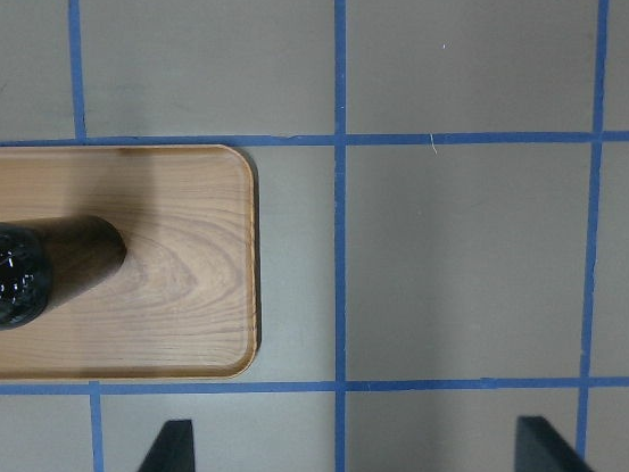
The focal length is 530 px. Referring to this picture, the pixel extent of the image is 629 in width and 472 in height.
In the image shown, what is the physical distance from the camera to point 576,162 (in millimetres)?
498

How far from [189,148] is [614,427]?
0.50 metres

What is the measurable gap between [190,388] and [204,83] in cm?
29.4

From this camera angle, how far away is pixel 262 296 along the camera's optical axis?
508 millimetres

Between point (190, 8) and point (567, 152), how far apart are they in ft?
1.23

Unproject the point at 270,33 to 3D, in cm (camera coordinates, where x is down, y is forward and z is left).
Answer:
(-18.6, 48.3, 4.1)

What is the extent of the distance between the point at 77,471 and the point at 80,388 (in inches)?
3.44

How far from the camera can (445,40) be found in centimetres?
48.5

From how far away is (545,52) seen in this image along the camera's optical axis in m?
0.49

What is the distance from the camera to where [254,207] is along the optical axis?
496 mm

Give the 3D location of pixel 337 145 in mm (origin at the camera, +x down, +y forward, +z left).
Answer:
(-85, 494, -21)

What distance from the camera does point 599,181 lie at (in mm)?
500

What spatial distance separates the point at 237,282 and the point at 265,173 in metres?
0.11

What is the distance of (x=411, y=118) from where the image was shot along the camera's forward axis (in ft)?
1.61

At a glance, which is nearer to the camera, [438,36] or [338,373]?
[438,36]

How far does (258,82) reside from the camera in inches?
19.20

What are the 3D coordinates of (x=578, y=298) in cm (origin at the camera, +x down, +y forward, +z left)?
(6.1, 51.1, -25.6)

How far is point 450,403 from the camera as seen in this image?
521 mm

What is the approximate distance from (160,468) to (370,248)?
397mm
